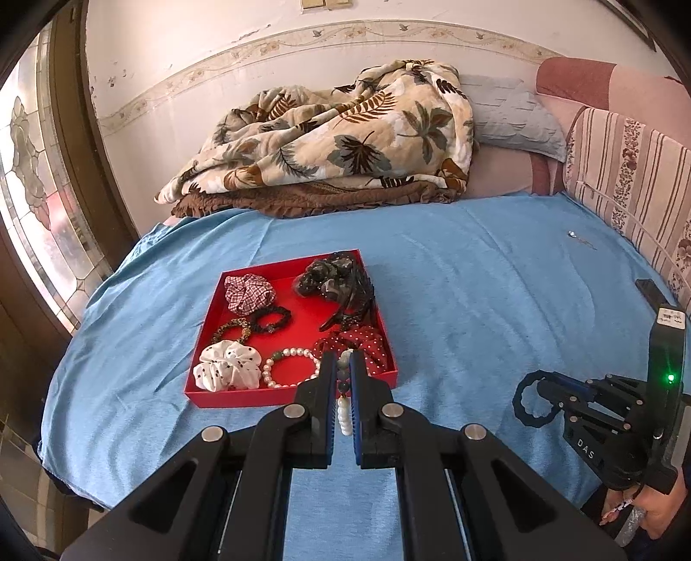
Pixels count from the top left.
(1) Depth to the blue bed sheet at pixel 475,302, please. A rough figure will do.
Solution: Looking through the camera, the blue bed sheet at pixel 475,302 is about 354 millimetres away.
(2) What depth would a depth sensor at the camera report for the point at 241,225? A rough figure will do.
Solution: The z-distance from the camera to the point at 241,225 is 622 millimetres.
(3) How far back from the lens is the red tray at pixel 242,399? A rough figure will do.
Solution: Measured from the camera, the red tray at pixel 242,399 is 254 millimetres away.
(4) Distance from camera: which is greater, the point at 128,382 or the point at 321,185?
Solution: Seen from the camera, of the point at 128,382 and the point at 321,185 the further one is the point at 321,185.
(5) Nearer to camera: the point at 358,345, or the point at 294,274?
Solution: In this photo, of the point at 358,345 and the point at 294,274, the one closer to the camera is the point at 358,345.
